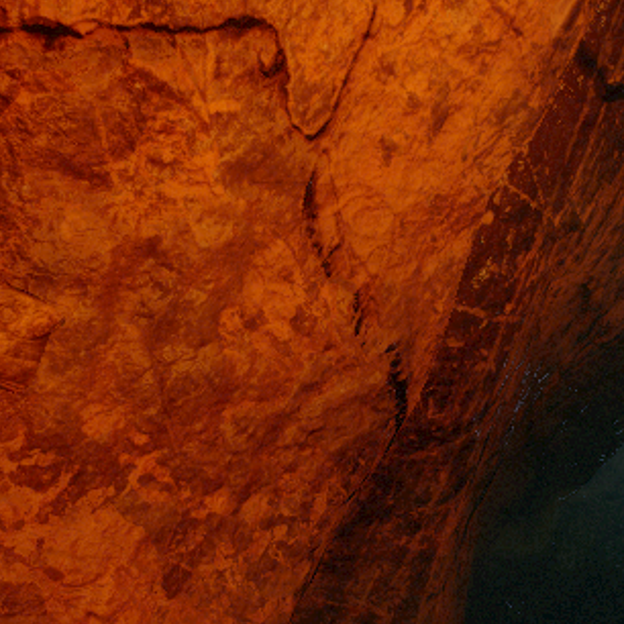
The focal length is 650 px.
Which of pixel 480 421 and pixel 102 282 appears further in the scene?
pixel 480 421

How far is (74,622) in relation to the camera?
1.82 m

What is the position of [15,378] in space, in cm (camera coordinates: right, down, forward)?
(-50, 11, 110)

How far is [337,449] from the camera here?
2.29 meters

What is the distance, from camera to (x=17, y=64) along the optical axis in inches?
51.3

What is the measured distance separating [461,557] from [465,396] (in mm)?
1158

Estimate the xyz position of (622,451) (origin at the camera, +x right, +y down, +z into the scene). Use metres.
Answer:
(4.78, 2.12, 10.33)

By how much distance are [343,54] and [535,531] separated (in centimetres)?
500

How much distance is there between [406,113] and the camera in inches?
77.7

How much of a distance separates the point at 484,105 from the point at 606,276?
5.51 feet

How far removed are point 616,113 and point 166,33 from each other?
78.5 inches

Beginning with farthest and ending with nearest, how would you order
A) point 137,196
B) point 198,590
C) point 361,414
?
point 361,414 > point 198,590 > point 137,196

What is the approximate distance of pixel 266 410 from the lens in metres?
2.09

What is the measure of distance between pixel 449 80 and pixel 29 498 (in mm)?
1694

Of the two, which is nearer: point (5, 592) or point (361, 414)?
point (5, 592)

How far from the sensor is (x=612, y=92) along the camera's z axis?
8.47 feet

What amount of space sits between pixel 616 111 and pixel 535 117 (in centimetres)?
49

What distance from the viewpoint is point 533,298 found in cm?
281

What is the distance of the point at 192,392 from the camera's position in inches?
75.1

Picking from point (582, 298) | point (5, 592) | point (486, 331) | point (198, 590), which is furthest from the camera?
point (582, 298)

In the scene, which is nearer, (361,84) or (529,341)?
(361,84)

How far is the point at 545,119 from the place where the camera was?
2.45 metres

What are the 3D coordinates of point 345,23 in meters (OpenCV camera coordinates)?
(0.09, -0.77, 1.70)
